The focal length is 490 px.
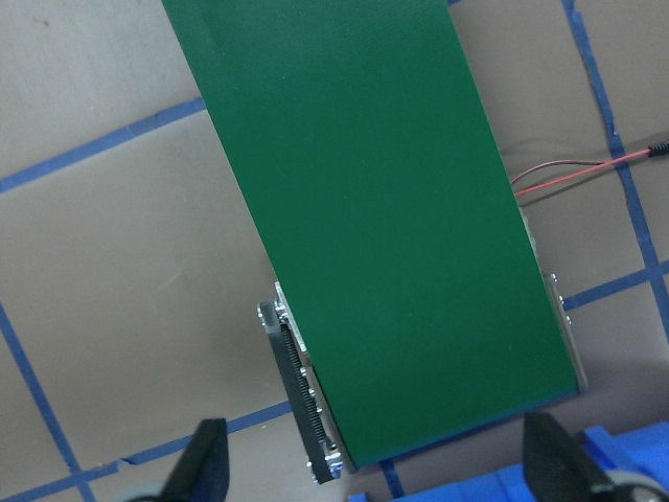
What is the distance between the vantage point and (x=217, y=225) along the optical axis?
36.3 centimetres

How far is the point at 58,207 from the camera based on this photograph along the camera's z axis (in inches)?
14.32

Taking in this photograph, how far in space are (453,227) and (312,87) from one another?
0.115 meters

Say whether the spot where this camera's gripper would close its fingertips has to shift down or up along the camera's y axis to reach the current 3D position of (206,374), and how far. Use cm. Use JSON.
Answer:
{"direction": "down", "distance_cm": 3.9}

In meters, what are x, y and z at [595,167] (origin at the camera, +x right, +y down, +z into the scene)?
(0.182, -0.059, 0.342)

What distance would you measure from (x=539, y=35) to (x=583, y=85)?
0.047 metres

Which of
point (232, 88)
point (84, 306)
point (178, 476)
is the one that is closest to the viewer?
point (178, 476)

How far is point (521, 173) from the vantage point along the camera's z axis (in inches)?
13.84

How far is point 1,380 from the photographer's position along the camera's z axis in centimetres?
38.3

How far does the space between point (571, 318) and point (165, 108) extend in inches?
13.27

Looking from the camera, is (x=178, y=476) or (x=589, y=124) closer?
(x=178, y=476)

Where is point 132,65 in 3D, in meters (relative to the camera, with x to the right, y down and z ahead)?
(-0.147, -0.133, 0.349)

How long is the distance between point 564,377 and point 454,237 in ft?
0.363

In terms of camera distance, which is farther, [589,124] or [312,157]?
[589,124]

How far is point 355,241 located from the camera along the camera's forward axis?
0.948 ft

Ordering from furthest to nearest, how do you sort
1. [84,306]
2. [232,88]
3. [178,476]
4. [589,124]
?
[84,306]
[589,124]
[232,88]
[178,476]

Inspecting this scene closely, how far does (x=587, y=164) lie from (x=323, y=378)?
0.790ft

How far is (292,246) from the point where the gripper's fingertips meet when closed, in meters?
0.148

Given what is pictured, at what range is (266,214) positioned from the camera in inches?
11.31

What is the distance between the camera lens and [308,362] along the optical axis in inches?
12.00

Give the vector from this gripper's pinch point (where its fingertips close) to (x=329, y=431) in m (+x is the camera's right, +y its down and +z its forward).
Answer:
(-0.016, 0.058, 0.153)

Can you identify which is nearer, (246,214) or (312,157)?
(312,157)

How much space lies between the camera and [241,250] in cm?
36.5

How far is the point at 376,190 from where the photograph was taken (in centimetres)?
28.5

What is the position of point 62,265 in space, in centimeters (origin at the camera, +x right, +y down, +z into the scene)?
(-20.9, 1.1, 37.0)

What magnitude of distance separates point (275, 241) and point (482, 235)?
0.122 metres

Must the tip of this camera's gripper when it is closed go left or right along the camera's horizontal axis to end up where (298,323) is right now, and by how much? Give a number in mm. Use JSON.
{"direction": "left", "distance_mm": 35}
